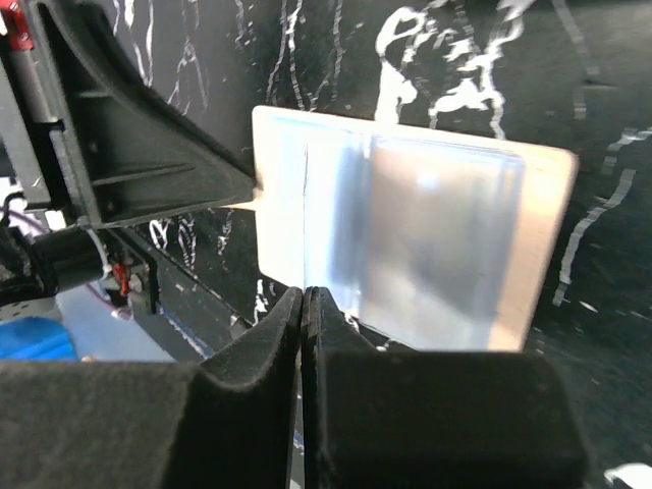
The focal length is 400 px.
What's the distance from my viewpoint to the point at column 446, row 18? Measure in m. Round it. 0.15 m
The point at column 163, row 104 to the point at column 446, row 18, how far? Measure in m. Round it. 0.14 m
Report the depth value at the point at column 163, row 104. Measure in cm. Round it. 21 cm
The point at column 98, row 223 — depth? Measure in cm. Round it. 20 cm
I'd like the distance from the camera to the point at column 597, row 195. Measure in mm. 132 mm
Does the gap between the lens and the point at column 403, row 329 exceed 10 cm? yes
